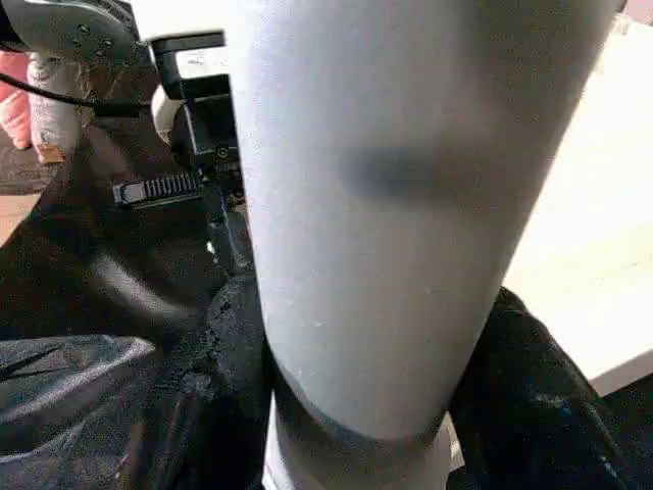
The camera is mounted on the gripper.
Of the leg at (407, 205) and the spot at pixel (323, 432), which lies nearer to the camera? the leg at (407, 205)
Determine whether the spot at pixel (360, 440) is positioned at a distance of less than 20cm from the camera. yes
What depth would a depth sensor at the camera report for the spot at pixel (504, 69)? roughly 3.9cm
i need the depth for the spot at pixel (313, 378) roughly 6.9cm
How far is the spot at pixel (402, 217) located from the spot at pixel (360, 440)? roughly 4.7cm
